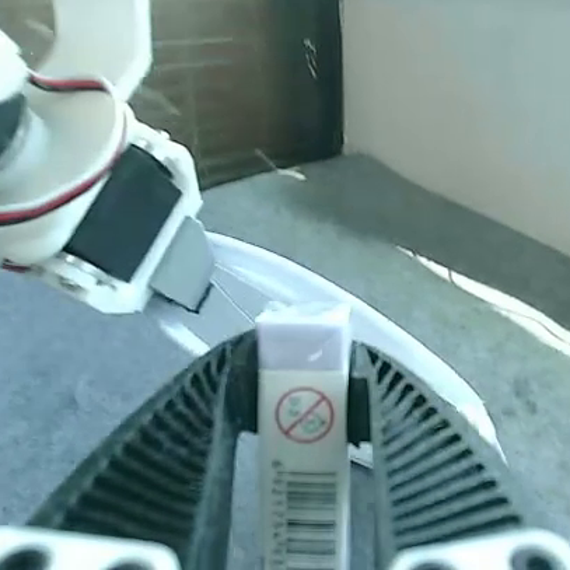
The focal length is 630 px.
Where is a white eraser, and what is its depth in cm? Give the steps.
Position in the image: (299, 457)
Edge pixels: (258, 436), (348, 436)
Apparent size = 348 - 258 = 90 px
Physical size ≈ 1.7 cm
Depth = focal length * physical size / apparent size = 630 * 1.7 / 90 = 11.9 cm
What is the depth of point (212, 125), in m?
0.722
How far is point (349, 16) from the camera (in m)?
0.699
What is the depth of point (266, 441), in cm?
11.7
